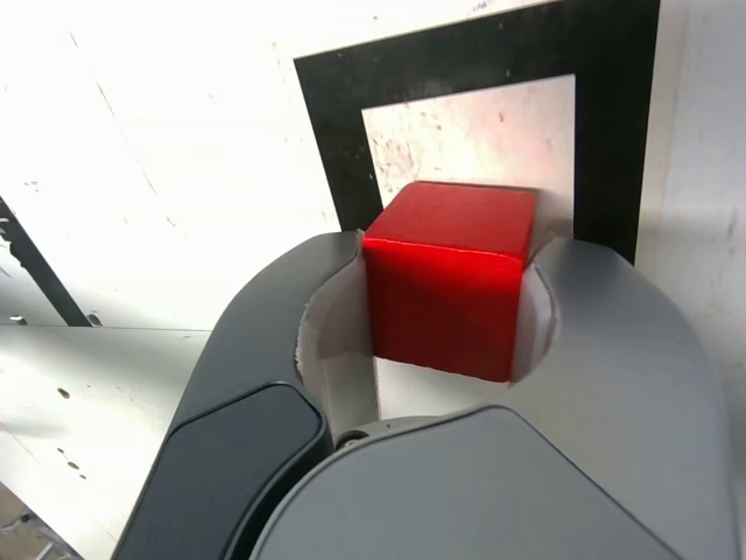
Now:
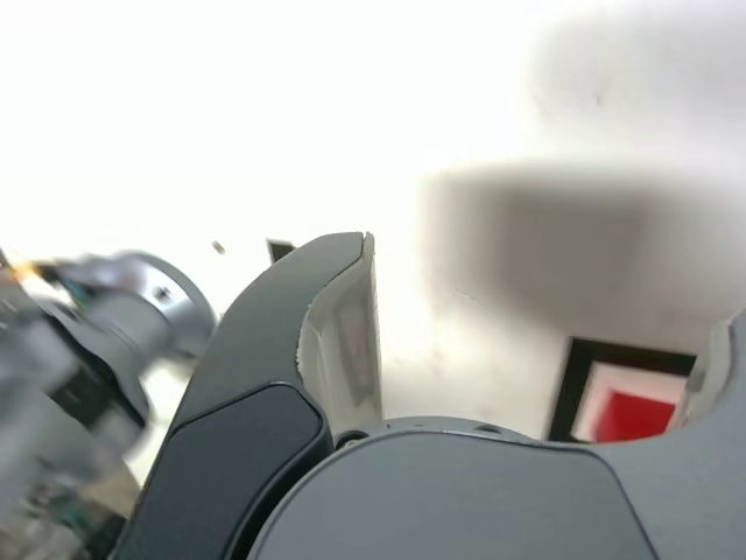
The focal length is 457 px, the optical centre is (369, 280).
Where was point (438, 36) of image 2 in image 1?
out of view
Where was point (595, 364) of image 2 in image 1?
[364, 106]
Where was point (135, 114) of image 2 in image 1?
out of view
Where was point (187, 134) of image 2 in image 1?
out of view
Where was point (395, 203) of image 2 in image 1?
out of view
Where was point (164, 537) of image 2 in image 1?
on the gripper
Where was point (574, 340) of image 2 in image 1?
[308, 60]
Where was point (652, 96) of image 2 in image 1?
out of view
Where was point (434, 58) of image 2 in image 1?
out of view
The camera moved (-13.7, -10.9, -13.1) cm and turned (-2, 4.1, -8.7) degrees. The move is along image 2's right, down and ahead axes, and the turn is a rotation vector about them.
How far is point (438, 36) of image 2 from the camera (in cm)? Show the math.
Match in image 1: out of view, so can't triangulate
Estimated depth ≈ 20.2 cm
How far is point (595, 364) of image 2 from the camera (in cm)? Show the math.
Match in image 1: (364, 106)
Lens distortion: small
Without the rotation = (364, 106) rotated by (2, -4.1, 8.7) degrees = (359, 86)
Shift in y = 86 − 364 = -278 px
Pixels from centre = 86 − 280 = -194 px
Depth = (focal length × move down − pixels from centre × move ahead) ÷ shift = (457 × (-10.9) − (-194) × (-13.1)) ÷ (-278) = (-4981.3 − 2541.4) ÷ (-278) = -7522.7 ÷ (-278) = 27.1 cm
